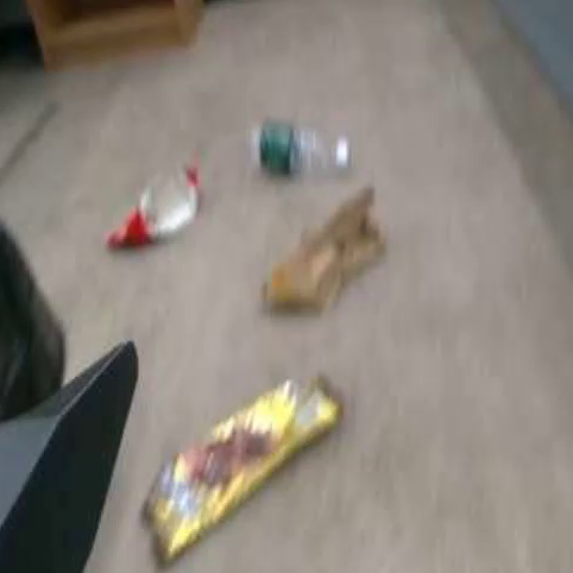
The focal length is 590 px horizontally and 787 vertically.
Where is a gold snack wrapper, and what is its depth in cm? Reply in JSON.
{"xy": [208, 479], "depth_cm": 55.3}
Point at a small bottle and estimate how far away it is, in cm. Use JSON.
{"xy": [288, 149], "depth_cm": 93.7}
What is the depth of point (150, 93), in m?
1.34
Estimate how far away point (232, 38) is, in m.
1.53
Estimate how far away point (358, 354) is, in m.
0.66
